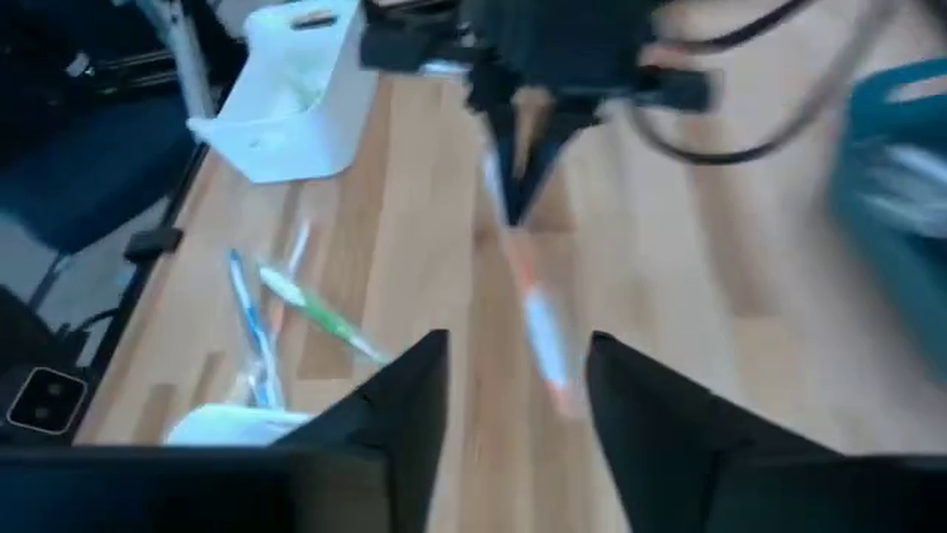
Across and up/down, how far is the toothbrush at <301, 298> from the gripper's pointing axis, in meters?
0.152 m left, 0.102 m down.
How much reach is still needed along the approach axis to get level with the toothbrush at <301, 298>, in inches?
10.2 in.
